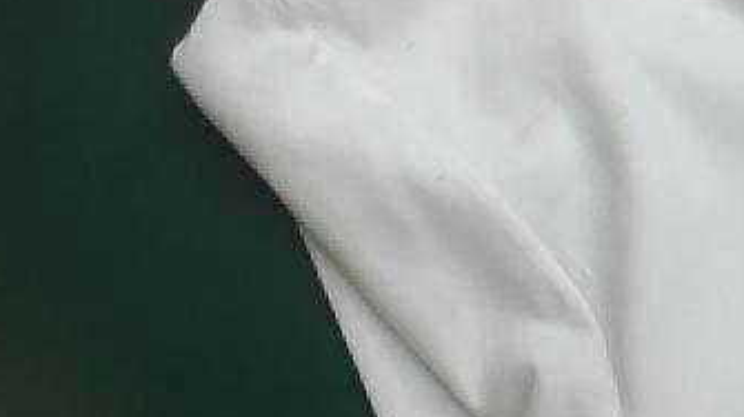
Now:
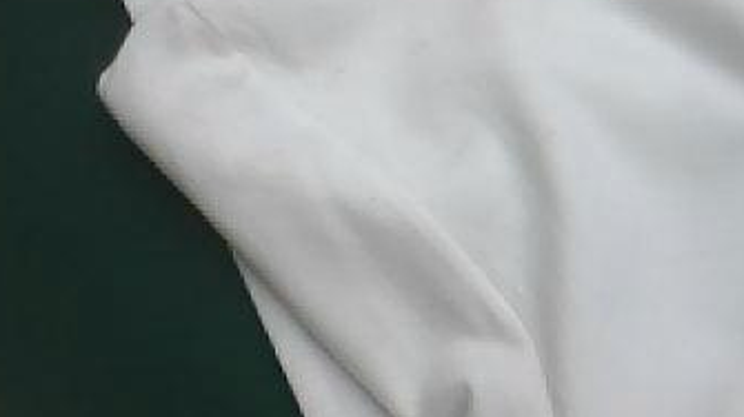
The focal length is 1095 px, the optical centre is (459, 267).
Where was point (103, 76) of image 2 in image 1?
[176, 50]
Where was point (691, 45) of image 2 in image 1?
out of view
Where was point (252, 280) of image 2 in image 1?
[319, 257]
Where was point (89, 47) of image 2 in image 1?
[162, 21]
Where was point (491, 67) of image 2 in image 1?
[563, 45]
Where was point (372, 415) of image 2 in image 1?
[435, 394]
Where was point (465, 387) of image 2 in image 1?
[530, 368]
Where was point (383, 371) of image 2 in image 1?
[447, 350]
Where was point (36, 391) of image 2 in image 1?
[105, 361]
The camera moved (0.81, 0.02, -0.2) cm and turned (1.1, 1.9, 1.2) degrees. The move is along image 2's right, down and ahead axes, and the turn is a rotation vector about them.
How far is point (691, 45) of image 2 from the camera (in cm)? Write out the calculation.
Match in image 1: out of view, so can't triangulate
Estimated depth: about 30.5 cm
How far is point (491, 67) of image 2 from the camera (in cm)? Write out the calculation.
Match in image 1: (563, 45)
Lens distortion: small
With the camera's turn undone = (563, 45) rotated by (-1.1, -1.9, -1.2) degrees = (522, 66)
Shift in x = 522 - 491 = 31 px
Pixels from centre = 522 - 459 = 63 px
Depth = (focal length * move right - pixels from centre * move ahead) / shift = (1095 * 0.81 - 63 * (-0.2)) / 31 = (886.95 - (-12.6)) / 31 = 899.55 / 31 = 29.0 cm
